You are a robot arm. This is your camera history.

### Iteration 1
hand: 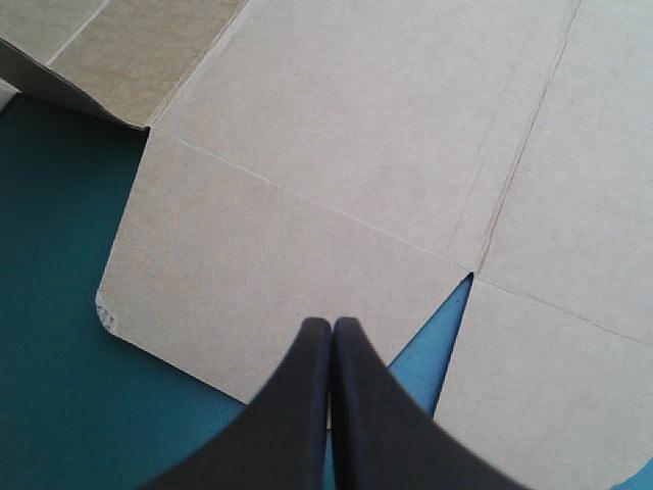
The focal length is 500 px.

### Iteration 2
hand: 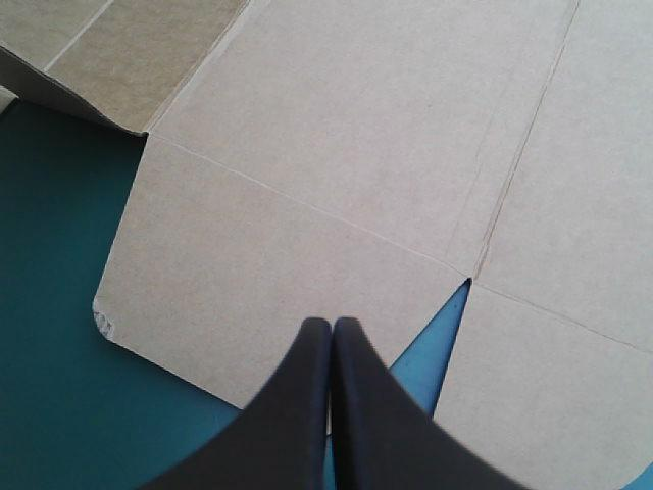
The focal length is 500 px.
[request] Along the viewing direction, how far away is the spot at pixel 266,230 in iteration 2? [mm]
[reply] approximately 256 millimetres
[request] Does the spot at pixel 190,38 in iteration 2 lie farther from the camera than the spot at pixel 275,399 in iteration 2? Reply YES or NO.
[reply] YES
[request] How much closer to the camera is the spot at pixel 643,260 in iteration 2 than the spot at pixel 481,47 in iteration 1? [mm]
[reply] 60 millimetres
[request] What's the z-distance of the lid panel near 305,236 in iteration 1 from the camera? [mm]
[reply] approximately 253 millimetres
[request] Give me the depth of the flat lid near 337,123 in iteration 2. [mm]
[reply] approximately 284 millimetres
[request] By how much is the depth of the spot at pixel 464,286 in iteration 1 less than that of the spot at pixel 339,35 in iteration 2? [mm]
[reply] 73 millimetres
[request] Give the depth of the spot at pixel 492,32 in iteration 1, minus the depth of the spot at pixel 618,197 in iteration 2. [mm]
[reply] 50 millimetres
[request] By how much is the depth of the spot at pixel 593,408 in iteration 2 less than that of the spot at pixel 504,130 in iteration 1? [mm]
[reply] 61 millimetres
